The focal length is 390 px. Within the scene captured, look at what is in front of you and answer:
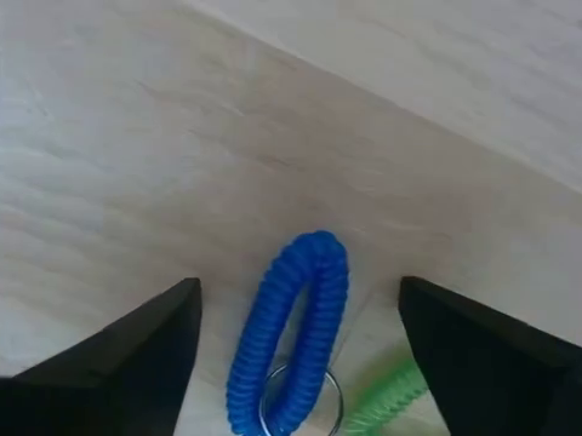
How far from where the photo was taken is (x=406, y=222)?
0.108 metres

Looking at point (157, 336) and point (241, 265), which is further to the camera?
point (241, 265)

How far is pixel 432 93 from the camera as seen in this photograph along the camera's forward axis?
10.2cm

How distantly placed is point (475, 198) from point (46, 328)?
12.6 centimetres

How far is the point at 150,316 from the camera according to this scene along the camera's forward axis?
78mm

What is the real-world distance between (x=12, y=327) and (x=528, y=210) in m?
0.148

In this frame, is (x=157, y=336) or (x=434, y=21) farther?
(x=434, y=21)

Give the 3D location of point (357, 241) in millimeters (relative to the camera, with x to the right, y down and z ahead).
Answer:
(18, 6, 108)

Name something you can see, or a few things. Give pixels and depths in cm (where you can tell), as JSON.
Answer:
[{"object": "green keychain", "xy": [386, 394], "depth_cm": 11.4}, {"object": "small metal ring", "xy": [297, 406]}, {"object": "blue spring keychain", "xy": [294, 327], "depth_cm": 11.0}]

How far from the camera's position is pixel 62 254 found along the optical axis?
0.105 m

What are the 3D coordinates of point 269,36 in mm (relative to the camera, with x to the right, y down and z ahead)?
(-5, -45, 98)

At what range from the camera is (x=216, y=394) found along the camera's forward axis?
0.114 metres

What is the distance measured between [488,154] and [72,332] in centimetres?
12.5

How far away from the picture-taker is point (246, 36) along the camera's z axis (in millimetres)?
97

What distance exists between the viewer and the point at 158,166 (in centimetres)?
10.2

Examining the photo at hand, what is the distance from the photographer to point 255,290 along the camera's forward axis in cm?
10.9

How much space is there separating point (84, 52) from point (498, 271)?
12.4 cm
